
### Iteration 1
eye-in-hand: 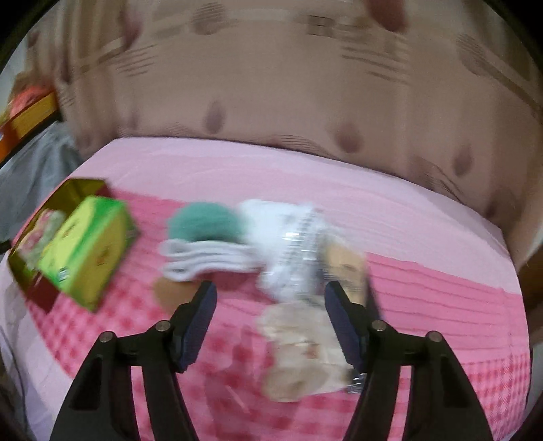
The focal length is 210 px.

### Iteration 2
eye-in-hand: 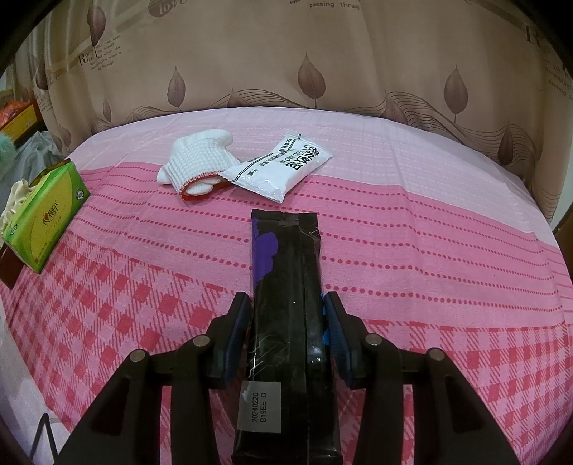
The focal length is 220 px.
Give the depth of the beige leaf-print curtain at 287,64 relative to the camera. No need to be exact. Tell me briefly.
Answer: About 11 inches from the camera.
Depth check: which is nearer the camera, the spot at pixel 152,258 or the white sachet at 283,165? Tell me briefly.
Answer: Should be the spot at pixel 152,258.
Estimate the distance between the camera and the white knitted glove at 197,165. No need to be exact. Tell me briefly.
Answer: It's about 7 inches away.
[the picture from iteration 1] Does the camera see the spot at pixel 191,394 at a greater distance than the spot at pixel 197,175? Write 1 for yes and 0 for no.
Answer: 0
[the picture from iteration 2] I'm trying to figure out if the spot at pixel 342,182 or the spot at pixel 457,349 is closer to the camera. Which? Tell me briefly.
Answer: The spot at pixel 457,349, by the look of it.
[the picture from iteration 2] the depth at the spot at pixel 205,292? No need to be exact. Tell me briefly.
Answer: Looks like 5 inches.
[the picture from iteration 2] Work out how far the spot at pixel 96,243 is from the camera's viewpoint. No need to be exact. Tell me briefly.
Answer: I'd say 6 inches.
